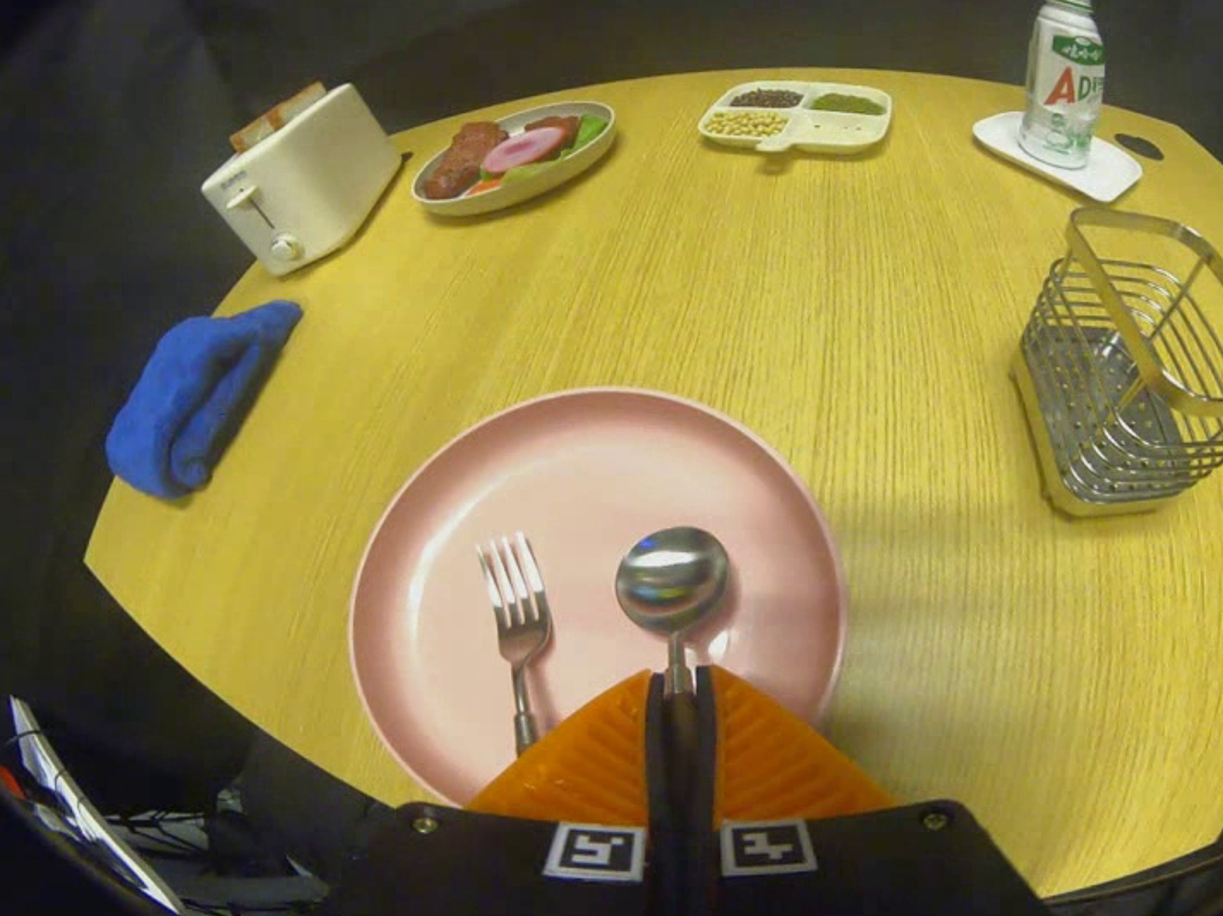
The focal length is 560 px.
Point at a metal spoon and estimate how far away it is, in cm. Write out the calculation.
Location: (673, 580)
Endpoints: (616, 588), (704, 617)
Size in pixels = √((704 − 616)² + (617 − 588)²) = 93 px
True size ≈ 2.9 cm
Distance = focal length × true size ÷ size in pixels = 560 × 2.9 ÷ 93 = 17.5 cm
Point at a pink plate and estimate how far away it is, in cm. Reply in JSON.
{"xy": [602, 469], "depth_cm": 22.3}
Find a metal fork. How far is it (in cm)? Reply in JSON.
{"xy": [515, 609], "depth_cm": 19.6}
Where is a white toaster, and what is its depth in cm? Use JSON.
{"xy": [302, 177], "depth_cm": 34.0}
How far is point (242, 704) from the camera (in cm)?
19.7
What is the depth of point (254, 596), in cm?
23.1
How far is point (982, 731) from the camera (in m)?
0.14
